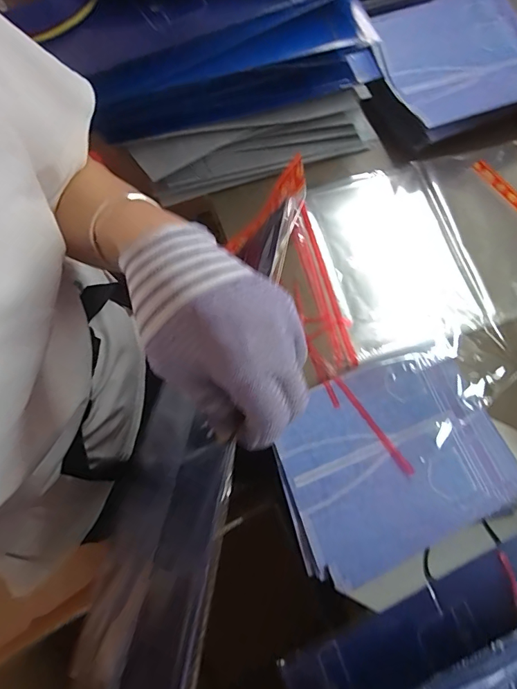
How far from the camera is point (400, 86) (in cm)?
61.8

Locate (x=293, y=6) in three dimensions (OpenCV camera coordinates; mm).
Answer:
(41, -407, 433)

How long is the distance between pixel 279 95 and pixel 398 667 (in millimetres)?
746

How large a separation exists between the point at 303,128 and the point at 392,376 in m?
0.431

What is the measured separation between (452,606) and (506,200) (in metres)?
0.617

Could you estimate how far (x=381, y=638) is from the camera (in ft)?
1.769

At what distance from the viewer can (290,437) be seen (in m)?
0.596

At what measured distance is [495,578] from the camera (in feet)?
1.666

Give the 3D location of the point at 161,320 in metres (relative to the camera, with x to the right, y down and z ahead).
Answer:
(-0.049, -0.014, 0.217)

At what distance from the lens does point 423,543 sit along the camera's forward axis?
551mm

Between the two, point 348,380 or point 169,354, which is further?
point 348,380

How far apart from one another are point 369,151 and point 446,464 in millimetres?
539

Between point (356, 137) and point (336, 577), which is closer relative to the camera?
point (336, 577)

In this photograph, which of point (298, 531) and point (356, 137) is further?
point (356, 137)

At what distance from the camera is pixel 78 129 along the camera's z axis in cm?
33.1

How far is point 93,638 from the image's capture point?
1.550 feet

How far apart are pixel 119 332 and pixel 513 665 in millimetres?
543

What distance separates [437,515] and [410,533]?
4.3cm

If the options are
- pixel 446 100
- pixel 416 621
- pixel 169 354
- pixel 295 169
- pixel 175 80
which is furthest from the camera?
pixel 446 100

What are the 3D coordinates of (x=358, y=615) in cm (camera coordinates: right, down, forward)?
(13.2, 33.9, 56.2)

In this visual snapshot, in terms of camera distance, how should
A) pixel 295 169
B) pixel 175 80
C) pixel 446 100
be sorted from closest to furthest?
pixel 295 169 < pixel 175 80 < pixel 446 100

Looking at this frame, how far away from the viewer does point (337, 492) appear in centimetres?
58.0

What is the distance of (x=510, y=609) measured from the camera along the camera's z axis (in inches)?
19.24
